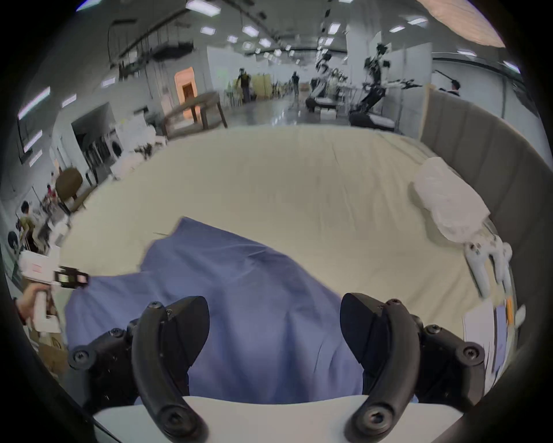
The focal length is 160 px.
- how far away is the point at (264, 220) from the camera in this shot
[millimeters] A rough figure will do. Digits only.
= 301
- how far away is the point at (332, 195) from the camera in this shot
[millimeters] A rough figure will do. Digits only.
= 336
- how far away is the point at (349, 133) from the camera in this shot
[millimeters] A rough figure will do. Digits only.
= 644
